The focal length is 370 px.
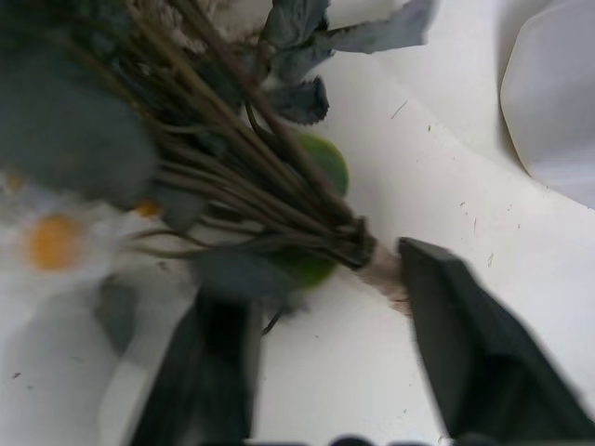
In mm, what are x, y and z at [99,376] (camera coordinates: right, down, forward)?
(-55, 42, 101)

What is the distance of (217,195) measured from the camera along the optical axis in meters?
0.089

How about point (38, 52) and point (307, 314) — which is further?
point (307, 314)

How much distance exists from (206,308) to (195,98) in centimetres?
4.8

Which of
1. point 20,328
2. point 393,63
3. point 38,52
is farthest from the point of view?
point 393,63

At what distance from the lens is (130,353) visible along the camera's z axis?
0.338ft

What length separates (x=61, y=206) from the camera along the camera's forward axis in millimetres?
91

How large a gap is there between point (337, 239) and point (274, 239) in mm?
16

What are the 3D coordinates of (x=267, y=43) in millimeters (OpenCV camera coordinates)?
(-8, -49, 99)

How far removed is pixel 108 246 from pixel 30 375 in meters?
0.040

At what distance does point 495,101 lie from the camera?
0.424 ft

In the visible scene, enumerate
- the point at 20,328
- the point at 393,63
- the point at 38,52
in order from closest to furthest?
the point at 38,52 → the point at 20,328 → the point at 393,63

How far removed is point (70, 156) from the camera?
7.6 centimetres

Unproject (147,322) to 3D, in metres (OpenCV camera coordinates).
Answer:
(-0.042, 0.028, 0.103)

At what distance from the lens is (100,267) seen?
9.7 centimetres

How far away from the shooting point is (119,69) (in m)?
0.081

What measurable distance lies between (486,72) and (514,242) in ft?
0.207

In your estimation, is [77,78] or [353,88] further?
[353,88]

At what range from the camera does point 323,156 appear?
0.349 feet

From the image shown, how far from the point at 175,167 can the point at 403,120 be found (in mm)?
73

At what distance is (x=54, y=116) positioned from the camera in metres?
0.074

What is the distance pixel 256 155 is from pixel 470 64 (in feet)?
0.284
